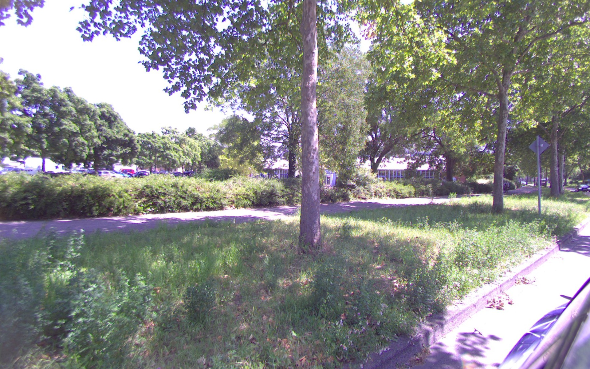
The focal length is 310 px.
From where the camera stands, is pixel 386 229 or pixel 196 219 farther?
pixel 196 219

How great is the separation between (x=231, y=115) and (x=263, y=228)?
54.7 ft

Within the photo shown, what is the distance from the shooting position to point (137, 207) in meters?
10.5

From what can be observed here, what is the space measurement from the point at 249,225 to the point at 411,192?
1782 cm

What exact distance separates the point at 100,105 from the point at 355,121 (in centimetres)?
3390

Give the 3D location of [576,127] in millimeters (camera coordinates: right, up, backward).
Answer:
(27093, 4850, -28908)

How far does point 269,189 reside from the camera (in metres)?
14.1

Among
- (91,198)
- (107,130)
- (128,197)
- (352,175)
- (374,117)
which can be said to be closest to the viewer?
(91,198)

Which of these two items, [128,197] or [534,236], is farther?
[128,197]

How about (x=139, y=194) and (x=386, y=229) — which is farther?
(x=139, y=194)

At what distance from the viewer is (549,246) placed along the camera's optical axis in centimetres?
668

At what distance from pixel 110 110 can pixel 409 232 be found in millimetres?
39102

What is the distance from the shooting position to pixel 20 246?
502 cm

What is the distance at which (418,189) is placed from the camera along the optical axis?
2366 centimetres

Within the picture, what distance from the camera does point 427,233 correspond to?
7.42 metres

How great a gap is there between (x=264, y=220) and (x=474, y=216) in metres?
7.49

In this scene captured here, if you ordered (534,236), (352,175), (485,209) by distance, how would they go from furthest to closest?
1. (352,175)
2. (485,209)
3. (534,236)

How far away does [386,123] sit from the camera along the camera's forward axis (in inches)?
1001

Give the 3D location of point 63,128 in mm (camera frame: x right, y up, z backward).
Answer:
(-20251, 4493, -27123)

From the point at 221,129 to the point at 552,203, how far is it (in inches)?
783

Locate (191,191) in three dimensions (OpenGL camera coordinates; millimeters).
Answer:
(-3891, -387, -11877)

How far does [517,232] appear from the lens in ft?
21.6

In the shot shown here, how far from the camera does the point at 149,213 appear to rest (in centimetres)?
1068
